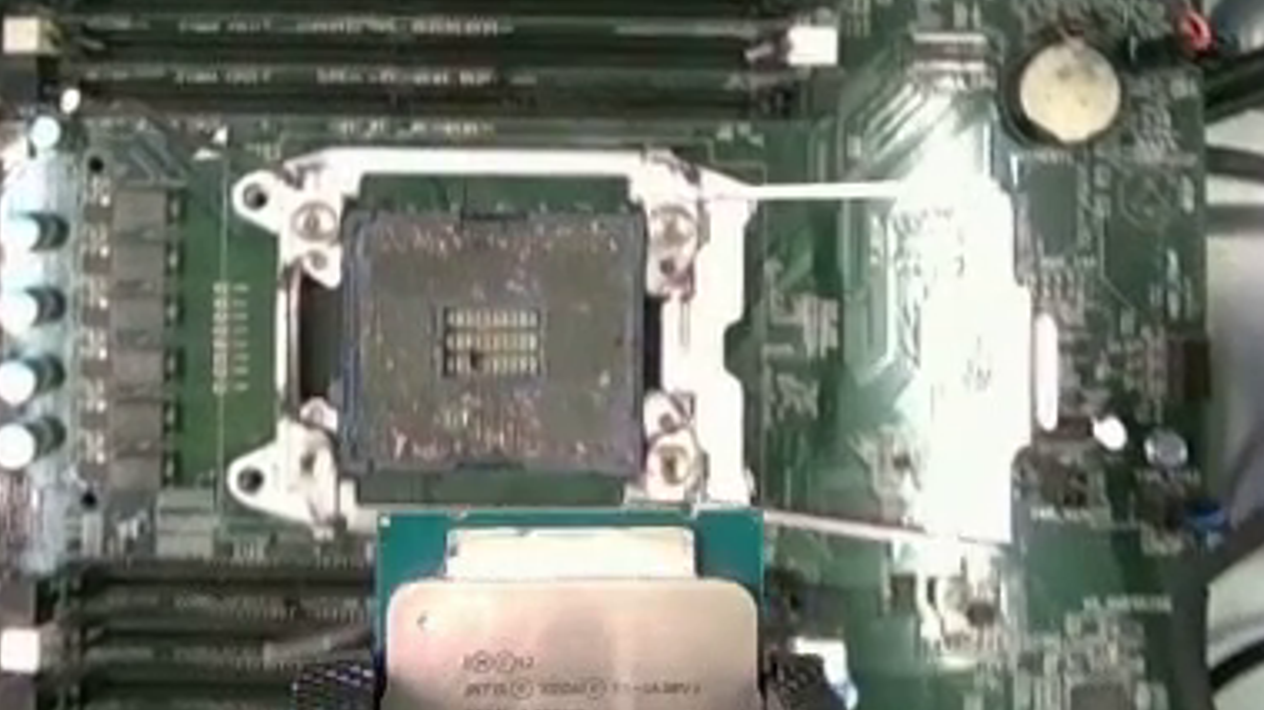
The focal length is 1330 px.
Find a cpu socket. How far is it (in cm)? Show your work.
Position in the image: (521, 335)
Opposite edges: (276, 337), (726, 342)
Span in pixels = √((726 − 276)² + (342 − 337)²) = 450 px
Real span ≈ 8.7 cm
Depth = focal length × real span / span in pixels = 1330 × 8.7 / 450 = 25.7 cm
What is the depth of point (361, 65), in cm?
26.3
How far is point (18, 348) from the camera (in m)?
0.262
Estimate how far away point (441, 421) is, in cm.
26.0
